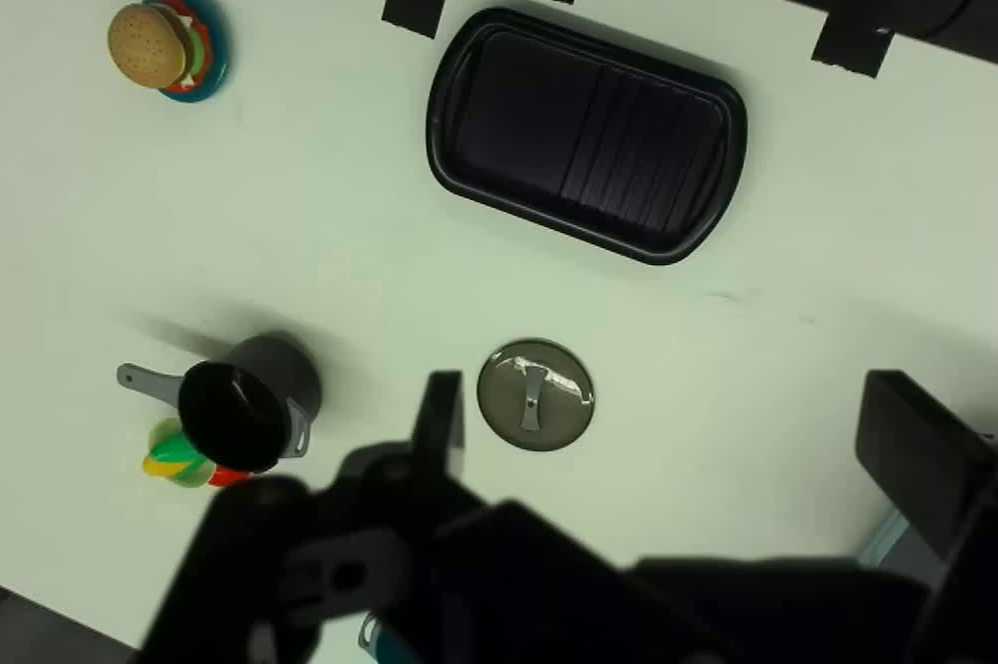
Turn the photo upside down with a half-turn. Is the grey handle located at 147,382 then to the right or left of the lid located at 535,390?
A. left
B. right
B

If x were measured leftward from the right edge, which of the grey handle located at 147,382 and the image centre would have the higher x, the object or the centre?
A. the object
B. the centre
A

